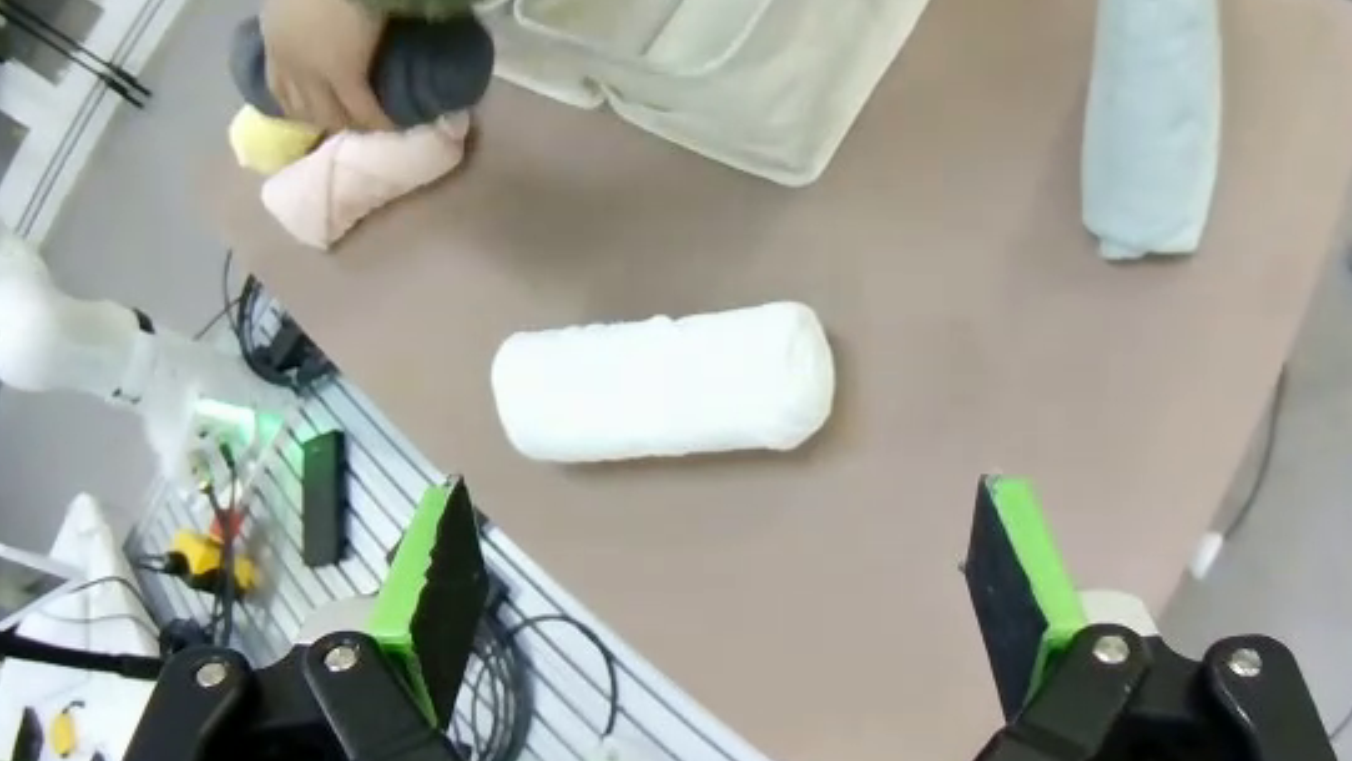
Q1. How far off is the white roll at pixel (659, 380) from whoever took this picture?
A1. Looking through the camera, the white roll at pixel (659, 380) is about 52.4 centimetres away.

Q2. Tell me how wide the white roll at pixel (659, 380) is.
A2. For the white roll at pixel (659, 380), the width is 8.6 centimetres.

